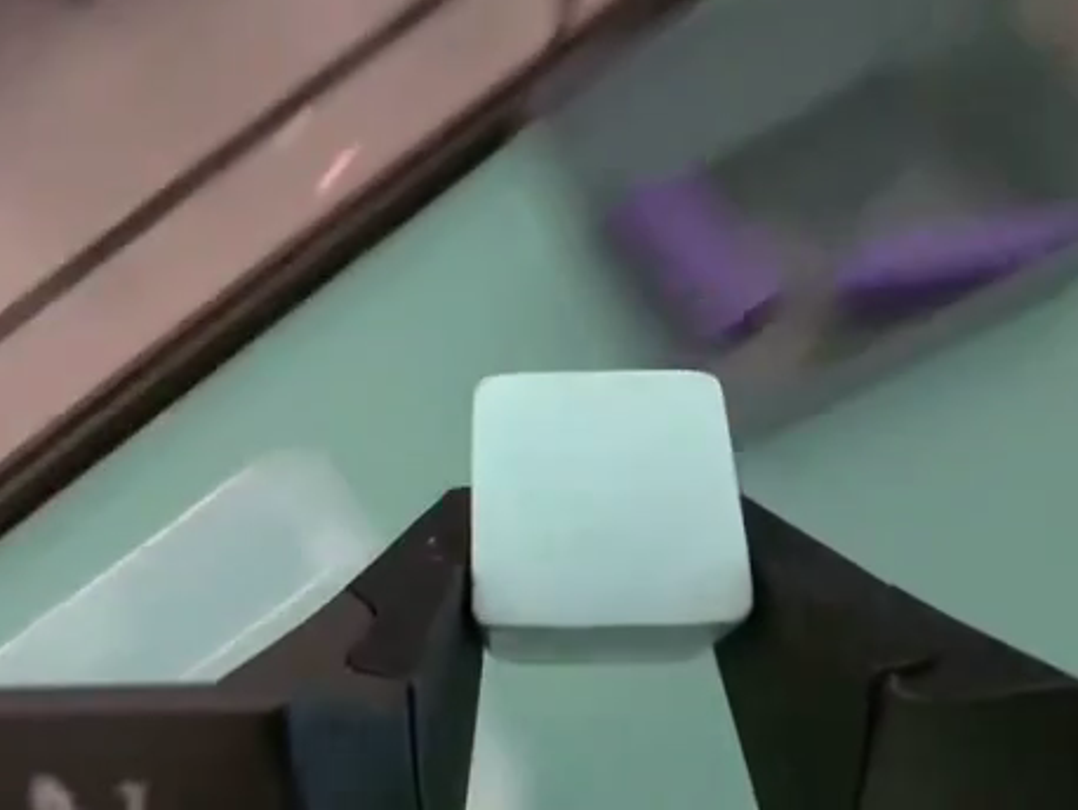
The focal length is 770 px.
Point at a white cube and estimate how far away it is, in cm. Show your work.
Pixel: (608, 542)
Opposite edges: (474, 519), (740, 512)
Size in pixels = √((740 − 474)² + (519 − 512)²) = 266 px
Physical size ≈ 3.0 cm
Distance from the camera = focal length × physical size / size in pixels = 770 × 3.0 / 266 = 8.7 cm
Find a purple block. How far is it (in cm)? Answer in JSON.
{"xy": [676, 231], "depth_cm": 31.5}
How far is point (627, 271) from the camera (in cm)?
33.1
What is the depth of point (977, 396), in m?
0.283
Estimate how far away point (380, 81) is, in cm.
155.1
